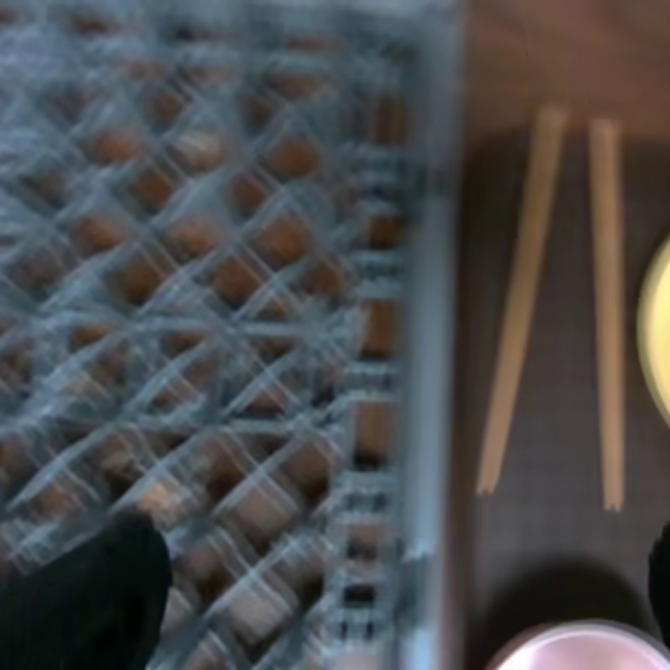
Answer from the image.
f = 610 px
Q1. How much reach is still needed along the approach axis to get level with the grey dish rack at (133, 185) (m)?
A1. 0.289 metres

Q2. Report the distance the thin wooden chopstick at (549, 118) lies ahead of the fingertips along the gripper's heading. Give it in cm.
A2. 35.4 centimetres

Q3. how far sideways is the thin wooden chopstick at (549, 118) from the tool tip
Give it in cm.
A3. 9.4 centimetres right

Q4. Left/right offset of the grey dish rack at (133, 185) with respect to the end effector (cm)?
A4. 16.4 centimetres left

